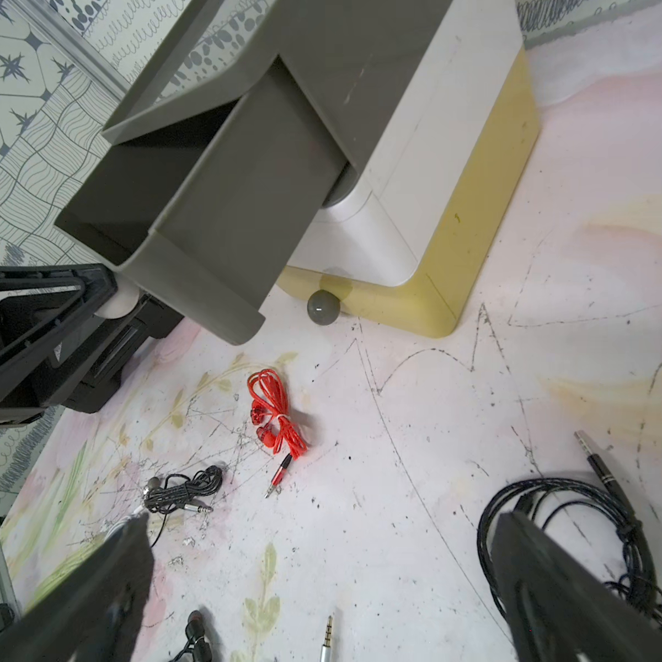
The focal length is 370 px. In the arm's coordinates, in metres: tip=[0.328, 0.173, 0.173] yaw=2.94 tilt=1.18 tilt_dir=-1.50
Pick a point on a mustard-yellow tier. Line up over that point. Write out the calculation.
Mustard-yellow tier: pixel (419, 307)
Spot straight below the gripper: (484, 580)
Gap right in the image ≈ 0.005 m (as if seen from straight overhead; perspective puts the point's pixel left of the landing spot)
Gap up in the image ≈ 0.142 m
Image right, in the arm's axes = (cos(yaw), sin(yaw)) = (cos(2.94), sin(2.94)) = (-0.980, 0.200)
Image up, in the arm's axes = (-sin(yaw), cos(yaw)) = (-0.200, -0.980)
Move = gap right × image right + gap up × image up = 0.005 × (-0.980, 0.200) + 0.142 × (-0.200, -0.980) = (-0.033, -0.138) m
New position = tip + move = (0.328, 0.173) + (-0.033, -0.138) = (0.295, 0.035) m
Distance to move = √((-0.033)² + (-0.138)²) = 0.142 m
Lined up already (within 0.02 m)? 0.142 ≥ 0.02, so no
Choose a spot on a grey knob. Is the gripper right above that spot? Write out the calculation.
Grey knob: pixel (323, 304)
Spot straight below the gripper: (484, 580)
Gap right in the image ≈ -0.074 m
Gap up in the image ≈ 0.180 m
Image right, in the arm's axes = (cos(yaw), sin(yaw)) = (cos(2.94), sin(2.94)) = (-0.980, 0.200)
Image up, in the arm's axes = (-sin(yaw), cos(yaw)) = (-0.200, -0.980)
Move = gap right × image right + gap up × image up = -0.074 × (-0.980, 0.200) + 0.180 × (-0.200, -0.980) = (0.037, -0.191) m
New position = tip + move = (0.328, 0.173) + (0.037, -0.191) = (0.365, -0.018) m
Distance to move = √(0.037² + (-0.191)²) = 0.195 m
Lined up (within 0.02 m)? 0.195 ≥ 0.02, so no
